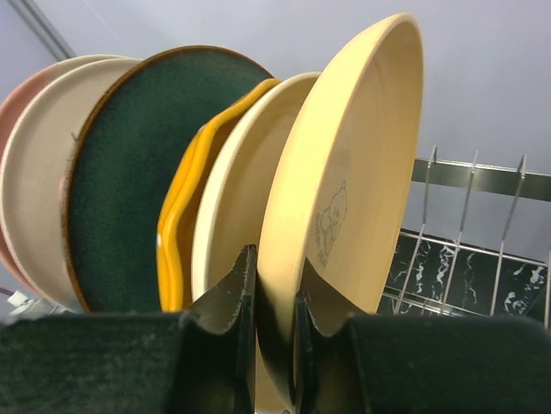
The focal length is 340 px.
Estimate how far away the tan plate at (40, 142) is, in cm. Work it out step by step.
Real size: about 14.2 cm
Edges: (29, 283), (80, 67)
Size in the image = sqrt((80 - 29)^2 + (283 - 67)^2) = 222 px
Depth = focal length * real size / size in the image = 340 * 14.2 / 222 = 21.7 cm
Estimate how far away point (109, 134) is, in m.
0.168
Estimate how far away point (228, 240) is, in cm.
13.7
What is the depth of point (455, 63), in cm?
37.0
